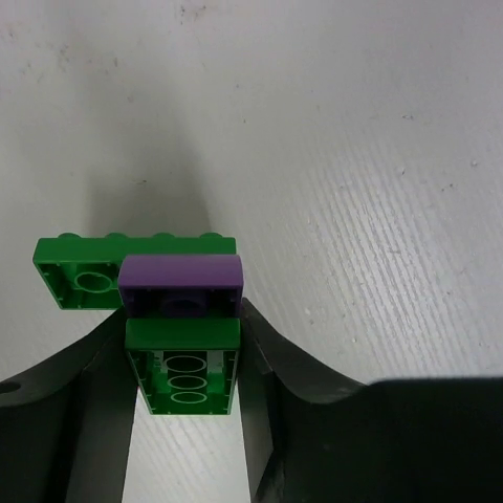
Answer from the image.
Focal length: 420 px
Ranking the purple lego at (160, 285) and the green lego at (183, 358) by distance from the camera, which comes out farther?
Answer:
The green lego
